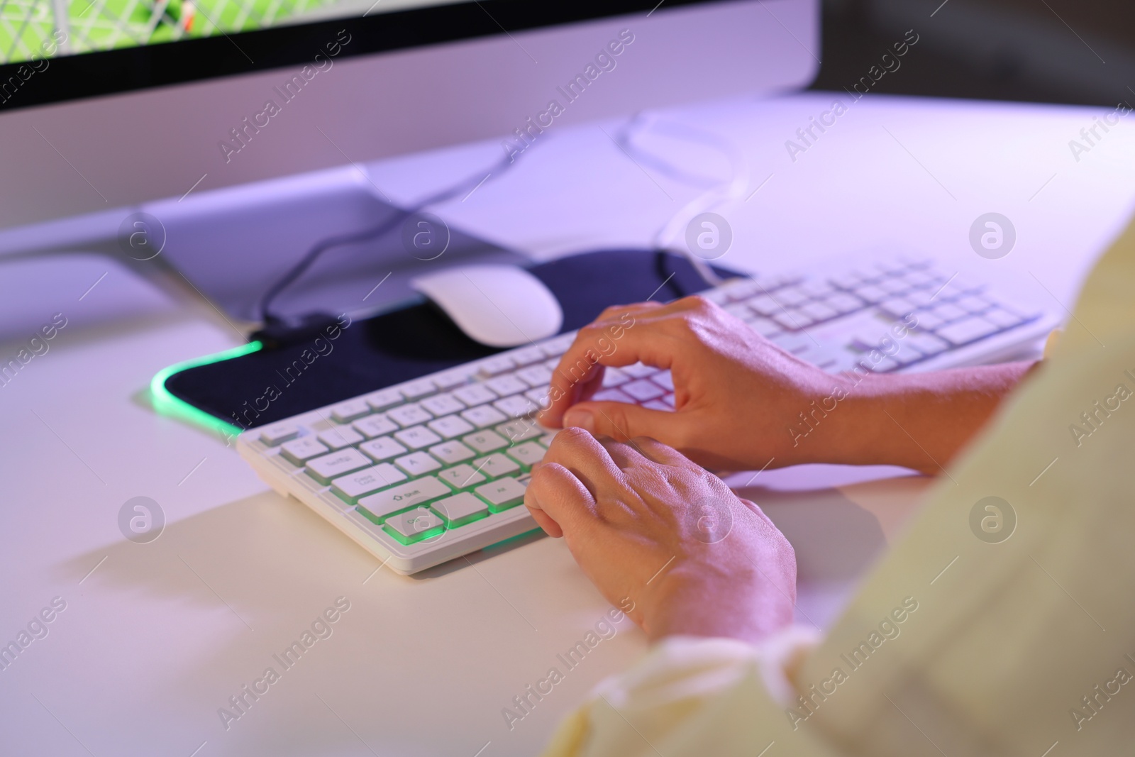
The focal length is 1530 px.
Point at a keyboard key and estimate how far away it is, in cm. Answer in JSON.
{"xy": [403, 497], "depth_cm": 62.5}
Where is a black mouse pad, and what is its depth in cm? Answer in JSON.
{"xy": [412, 340], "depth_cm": 77.0}
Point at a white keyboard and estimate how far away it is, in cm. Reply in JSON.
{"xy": [493, 437], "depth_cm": 66.3}
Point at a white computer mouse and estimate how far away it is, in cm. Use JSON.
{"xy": [494, 303], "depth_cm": 77.7}
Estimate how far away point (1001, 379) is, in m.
0.705
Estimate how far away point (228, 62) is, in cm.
76.9
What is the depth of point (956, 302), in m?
0.788
